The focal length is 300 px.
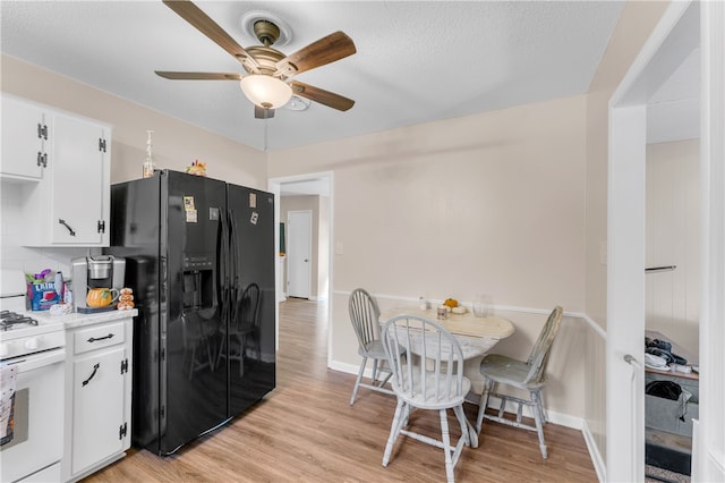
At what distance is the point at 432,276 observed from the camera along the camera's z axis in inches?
115

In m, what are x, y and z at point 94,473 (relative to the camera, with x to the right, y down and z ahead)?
(-1.63, 1.41, 1.83)

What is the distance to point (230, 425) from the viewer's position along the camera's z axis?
7.65 feet

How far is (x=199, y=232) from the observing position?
6.91 ft

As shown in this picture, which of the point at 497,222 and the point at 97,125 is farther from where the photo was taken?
the point at 497,222

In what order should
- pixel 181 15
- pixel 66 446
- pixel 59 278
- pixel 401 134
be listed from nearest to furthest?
pixel 181 15 < pixel 66 446 < pixel 59 278 < pixel 401 134

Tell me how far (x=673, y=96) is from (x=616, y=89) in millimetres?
921

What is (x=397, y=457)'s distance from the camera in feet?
6.50

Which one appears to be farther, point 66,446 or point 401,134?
point 401,134

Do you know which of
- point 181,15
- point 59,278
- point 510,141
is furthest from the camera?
point 510,141

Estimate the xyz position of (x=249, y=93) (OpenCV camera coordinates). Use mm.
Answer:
(-579, -760, 1546)

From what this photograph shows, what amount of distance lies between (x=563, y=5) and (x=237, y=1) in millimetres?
1631

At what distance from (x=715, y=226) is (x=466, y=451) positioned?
6.48 ft

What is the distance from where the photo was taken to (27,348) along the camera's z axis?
1.51 metres

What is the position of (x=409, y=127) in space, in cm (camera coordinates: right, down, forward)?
(48, -116, 305)

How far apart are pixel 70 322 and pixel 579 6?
10.5ft

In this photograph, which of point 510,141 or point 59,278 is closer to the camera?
point 59,278

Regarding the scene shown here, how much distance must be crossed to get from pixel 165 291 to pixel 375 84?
2.06 metres

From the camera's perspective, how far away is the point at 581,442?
2152 millimetres

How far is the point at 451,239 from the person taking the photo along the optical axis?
2.82 meters

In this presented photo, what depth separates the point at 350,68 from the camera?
80.7 inches

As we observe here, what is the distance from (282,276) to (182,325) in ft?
18.5

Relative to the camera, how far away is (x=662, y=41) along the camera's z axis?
1083mm
